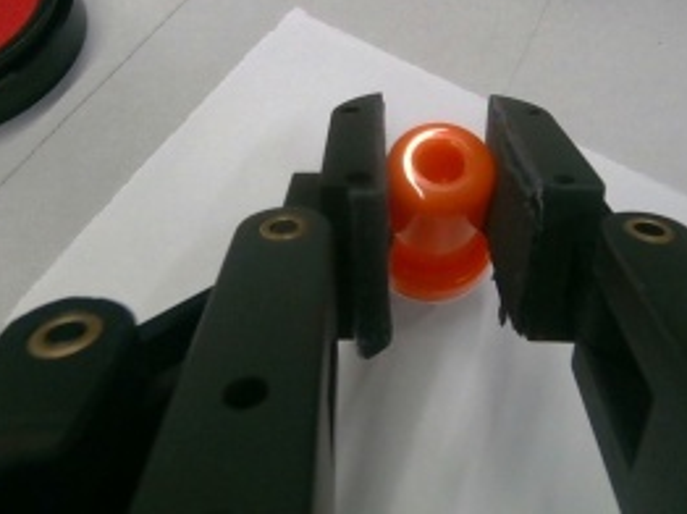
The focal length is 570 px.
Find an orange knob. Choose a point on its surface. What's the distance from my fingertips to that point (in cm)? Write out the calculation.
Where the fingertips would meet: at (421, 174), depth ≈ 10.8 cm
Orange knob: at (439, 158), depth ≈ 9.4 cm
Forward = object depth − fingertip depth = 9.4 − 10.8 = -1.4 cm
Right of the fingertips ≈ 0.2 cm
Down from the fingertips ≈ -0.2 cm
Straight-line distance = √(forward² + right² + down²) = √((-1.4)² + 0.2² + (-0.2)²) = 1.4 cm
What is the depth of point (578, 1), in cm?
17.9
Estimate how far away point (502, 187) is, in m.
0.09
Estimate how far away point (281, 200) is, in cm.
13.1
